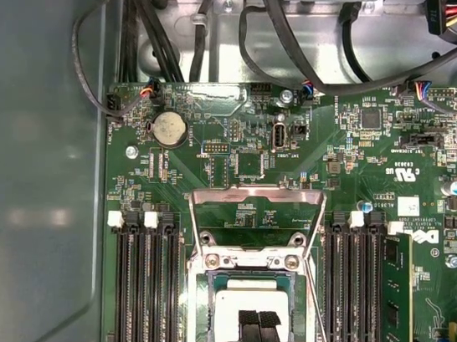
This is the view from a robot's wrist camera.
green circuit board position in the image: (241,159)
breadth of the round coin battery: 2 centimeters
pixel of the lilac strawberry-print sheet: no lilac strawberry-print sheet in this image
